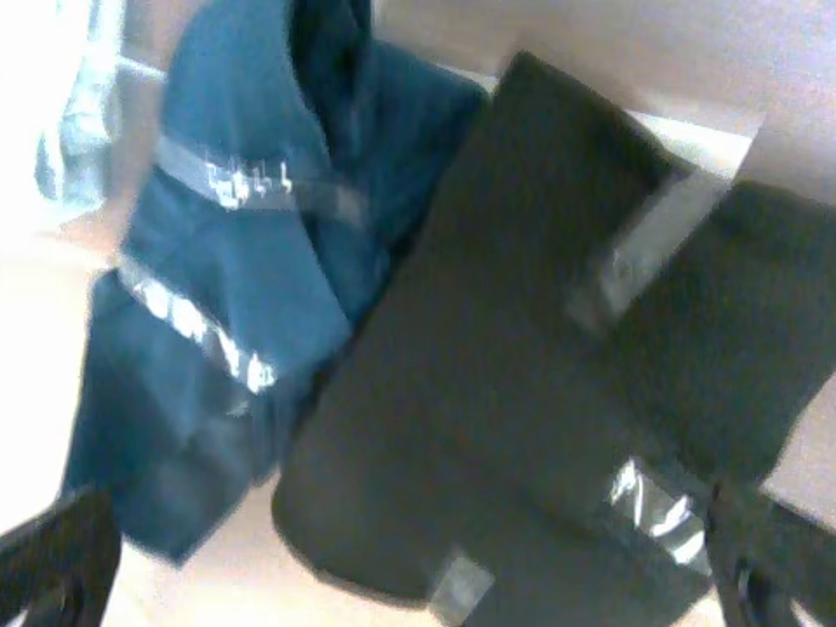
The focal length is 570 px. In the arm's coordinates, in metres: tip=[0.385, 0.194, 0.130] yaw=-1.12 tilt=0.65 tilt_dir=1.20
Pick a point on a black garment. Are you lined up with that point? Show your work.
Black garment: at (488, 411)
Where the gripper would land if it went straight down: (513, 436)
Offset right in the image ≈ -0.008 m
Offset up in the image ≈ 0.007 m
Image right, in the arm's axes = (cos(yaw), sin(yaw)) = (cos(-1.12), sin(-1.12)) = (0.436, -0.900)
Image up, in the arm's axes = (-sin(yaw), cos(yaw)) = (0.900, 0.436)
Move = offset right * image right + offset up * image up = -0.008 * (0.436, -0.900) + 0.007 * (0.900, 0.436) = (0.003, 0.010) m
New position = tip + move = (0.385, 0.194) + (0.003, 0.010) = (0.388, 0.204) m
Length of the move = sqrt(0.003^2 + 0.010^2) = 0.010 m
Lined up (within 0.02 m)? 0.010 < 0.02, so yes
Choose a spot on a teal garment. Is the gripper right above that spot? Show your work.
Teal garment: at (295, 94)
Where the gripper would land if it went straight down: (513, 436)
Offset right in the image ≈ -0.061 m
Offset up in the image ≈ 0.104 m
Image right, in the arm's axes = (cos(yaw), sin(yaw)) = (cos(-1.12), sin(-1.12)) = (0.436, -0.900)
Image up, in the arm's axes = (-sin(yaw), cos(yaw)) = (0.900, 0.436)
Move = offset right * image right + offset up * image up = -0.061 * (0.436, -0.900) + 0.104 * (0.900, 0.436) = (0.067, 0.100) m
New position = tip + move = (0.385, 0.194) + (0.067, 0.100) = (0.452, 0.294) m
Length of the move = sqrt(0.067^2 + 0.100^2) = 0.120 m
Lined up (within 0.02 m)? 0.120 >= 0.02, so no
